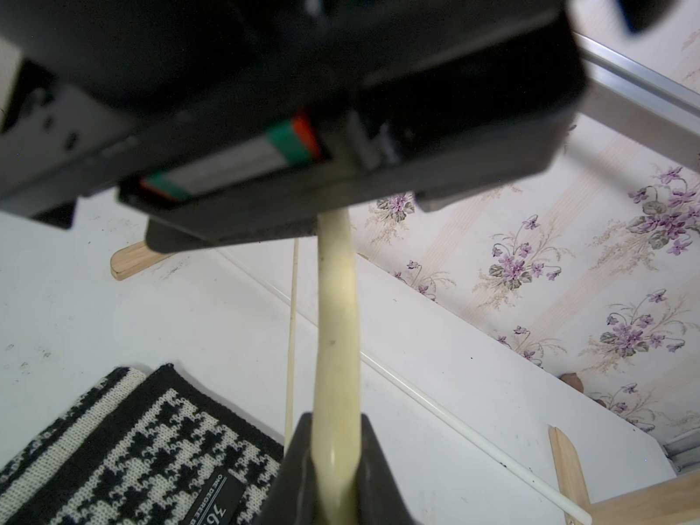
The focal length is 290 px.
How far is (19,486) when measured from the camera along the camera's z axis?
0.171 m

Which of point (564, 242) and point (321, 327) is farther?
point (564, 242)

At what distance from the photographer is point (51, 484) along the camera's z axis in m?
0.177

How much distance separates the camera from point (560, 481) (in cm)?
39.5

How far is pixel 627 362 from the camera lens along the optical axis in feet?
1.837

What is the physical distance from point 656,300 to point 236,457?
64.6 centimetres

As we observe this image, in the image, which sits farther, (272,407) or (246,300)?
(246,300)

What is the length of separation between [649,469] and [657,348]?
0.177 m

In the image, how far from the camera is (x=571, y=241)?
0.505m

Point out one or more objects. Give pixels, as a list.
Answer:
- cream hanger (337,327)

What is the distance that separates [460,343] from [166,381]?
17.26 inches

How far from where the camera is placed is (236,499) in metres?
0.213

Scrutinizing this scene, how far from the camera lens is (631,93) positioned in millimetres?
373

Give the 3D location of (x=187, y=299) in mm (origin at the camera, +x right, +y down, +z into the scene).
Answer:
(-196, 41, 339)

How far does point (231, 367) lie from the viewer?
30.6cm

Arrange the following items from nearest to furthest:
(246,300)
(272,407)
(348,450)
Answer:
(348,450), (272,407), (246,300)

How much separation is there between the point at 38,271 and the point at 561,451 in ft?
2.193

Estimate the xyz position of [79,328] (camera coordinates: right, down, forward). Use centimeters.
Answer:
(-26.1, 5.9, 26.5)
